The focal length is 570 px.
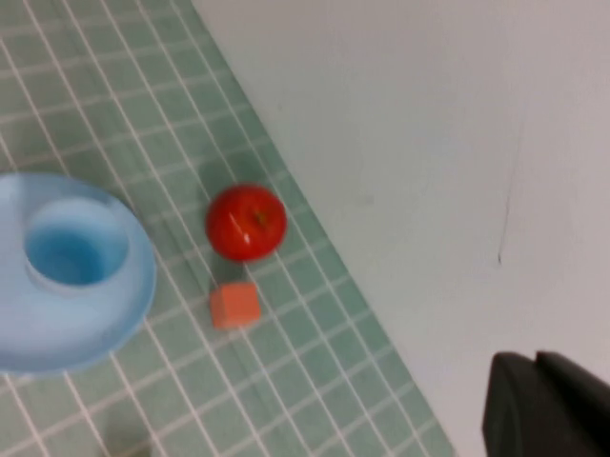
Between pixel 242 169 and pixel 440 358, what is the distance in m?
0.30

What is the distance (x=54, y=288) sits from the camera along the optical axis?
0.49 meters

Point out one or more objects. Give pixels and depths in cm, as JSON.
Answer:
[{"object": "cup", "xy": [75, 250], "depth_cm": 52.2}, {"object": "plate", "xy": [57, 339], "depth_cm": 50.1}]

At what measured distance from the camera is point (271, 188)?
26.52 inches

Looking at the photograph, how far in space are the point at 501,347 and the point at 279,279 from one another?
23.7cm

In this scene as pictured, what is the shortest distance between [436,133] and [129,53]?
0.36 m

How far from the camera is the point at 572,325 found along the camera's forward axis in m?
0.47

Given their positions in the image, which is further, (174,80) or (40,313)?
(174,80)

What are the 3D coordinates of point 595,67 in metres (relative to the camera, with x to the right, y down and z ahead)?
(0.196, -0.111, 0.382)

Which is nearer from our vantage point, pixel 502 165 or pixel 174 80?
pixel 502 165

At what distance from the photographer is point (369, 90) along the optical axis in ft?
1.80

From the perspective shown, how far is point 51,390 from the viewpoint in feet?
1.61

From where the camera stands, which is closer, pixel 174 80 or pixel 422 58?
pixel 422 58

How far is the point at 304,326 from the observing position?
0.63 m

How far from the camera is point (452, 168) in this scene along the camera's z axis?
0.51 meters

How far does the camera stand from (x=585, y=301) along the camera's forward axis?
456 millimetres

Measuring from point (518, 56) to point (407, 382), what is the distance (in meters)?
0.39

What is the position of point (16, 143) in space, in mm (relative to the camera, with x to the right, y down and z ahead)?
(-269, -88, 557)
